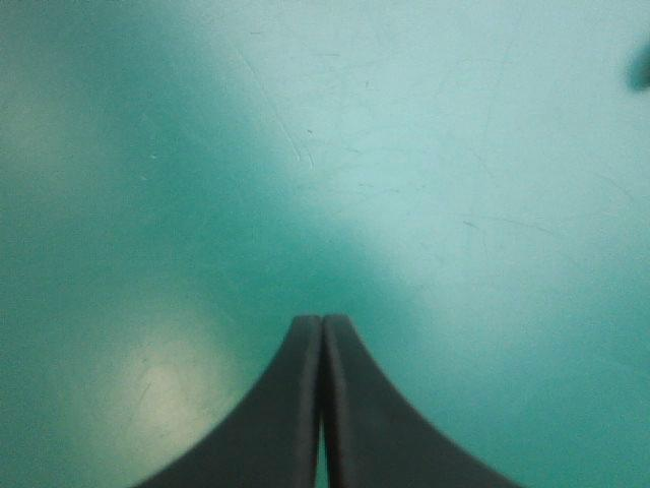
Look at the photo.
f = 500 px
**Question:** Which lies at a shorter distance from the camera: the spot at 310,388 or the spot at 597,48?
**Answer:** spot at 310,388

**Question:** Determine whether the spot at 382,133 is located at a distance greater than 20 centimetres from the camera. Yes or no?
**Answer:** Yes.

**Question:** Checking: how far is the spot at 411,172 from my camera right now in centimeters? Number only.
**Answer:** 27.4

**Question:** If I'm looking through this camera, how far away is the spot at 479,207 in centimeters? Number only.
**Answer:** 27.2

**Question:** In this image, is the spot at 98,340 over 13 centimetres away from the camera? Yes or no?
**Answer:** Yes.

